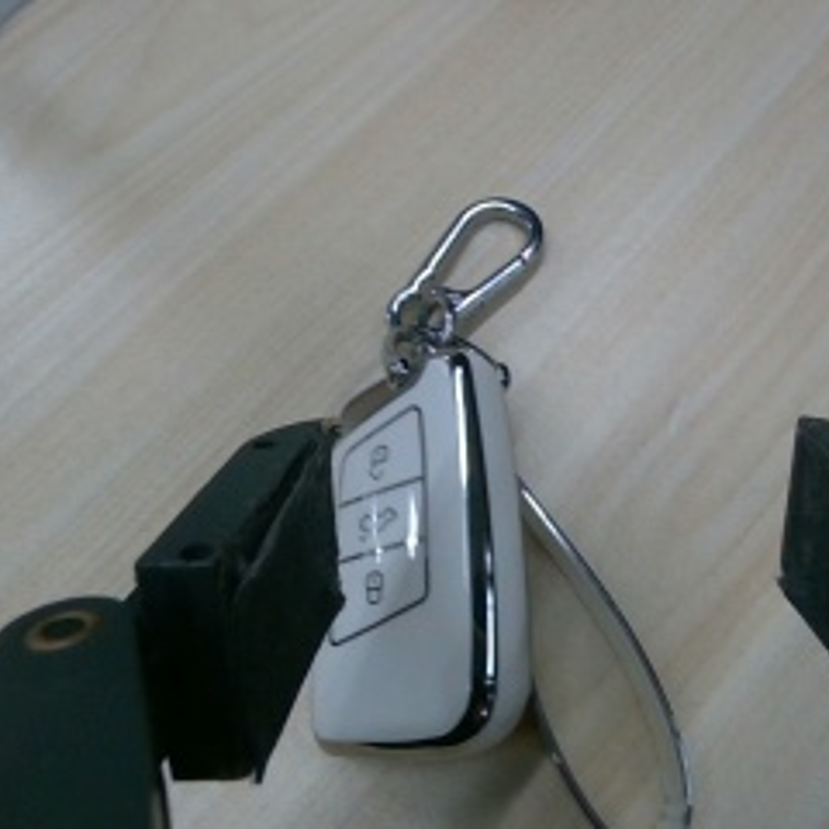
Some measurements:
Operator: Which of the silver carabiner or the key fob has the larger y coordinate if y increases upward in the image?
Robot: the silver carabiner
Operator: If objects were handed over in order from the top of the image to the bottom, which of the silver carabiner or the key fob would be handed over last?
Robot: the key fob
